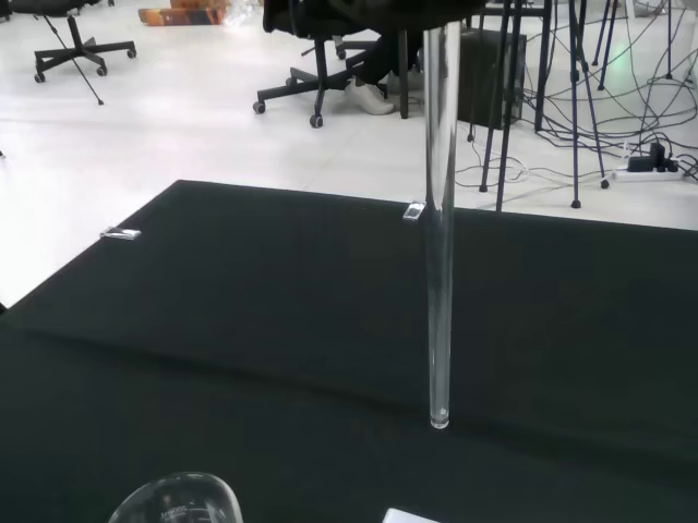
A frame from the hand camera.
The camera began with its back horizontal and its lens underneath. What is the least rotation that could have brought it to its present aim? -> approx. 58°
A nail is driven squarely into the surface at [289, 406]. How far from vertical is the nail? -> approx. 0°
